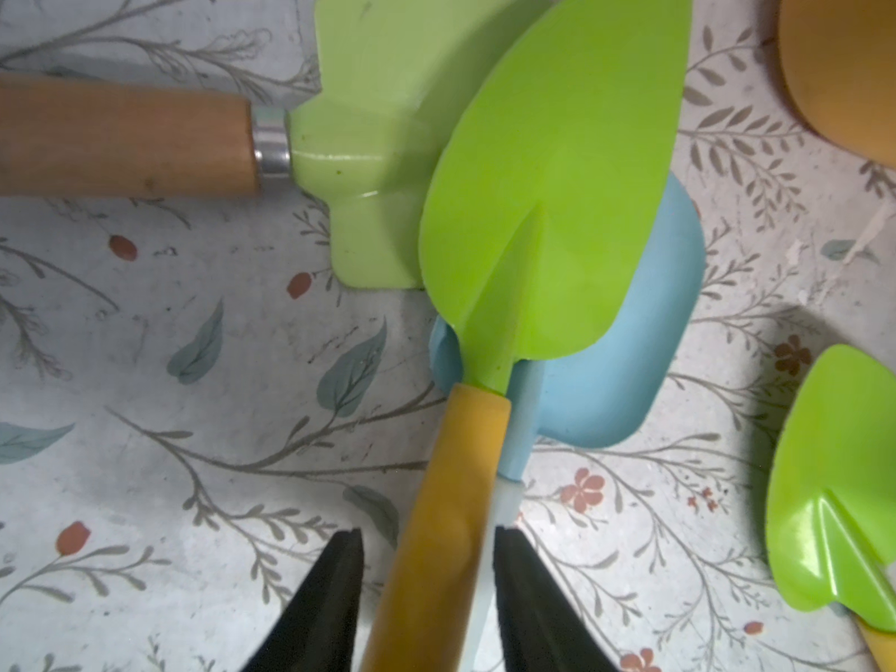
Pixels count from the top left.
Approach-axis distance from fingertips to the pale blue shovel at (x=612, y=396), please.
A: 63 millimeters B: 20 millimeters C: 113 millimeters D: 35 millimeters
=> D
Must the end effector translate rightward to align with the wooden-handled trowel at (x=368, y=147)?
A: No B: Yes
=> A
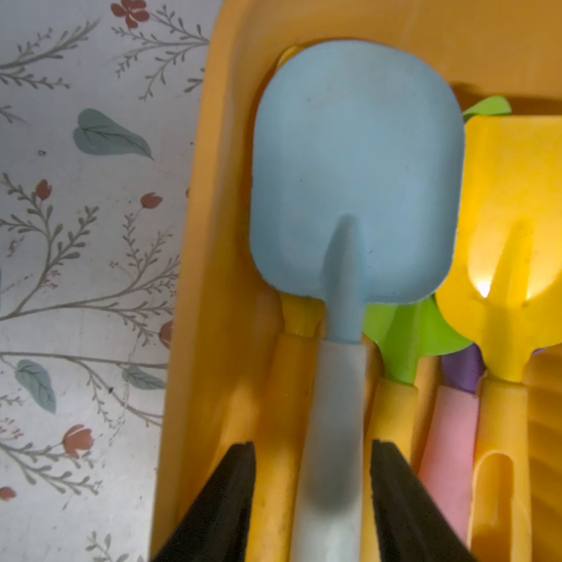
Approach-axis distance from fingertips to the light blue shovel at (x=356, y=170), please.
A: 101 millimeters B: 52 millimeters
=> B
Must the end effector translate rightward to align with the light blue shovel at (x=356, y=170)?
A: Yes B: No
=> A
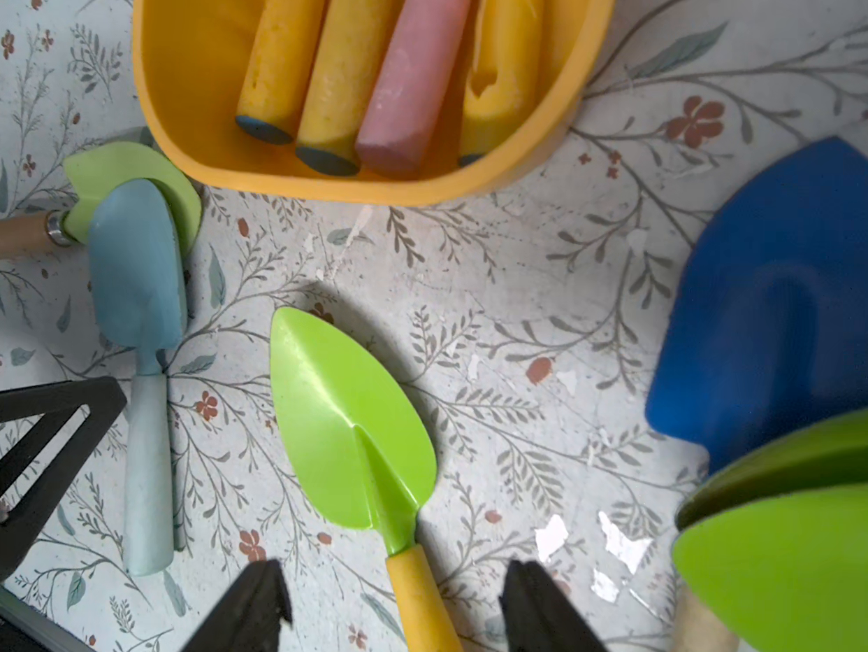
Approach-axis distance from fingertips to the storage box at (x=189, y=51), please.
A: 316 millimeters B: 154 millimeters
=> B
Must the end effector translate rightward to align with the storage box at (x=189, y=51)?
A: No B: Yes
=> A
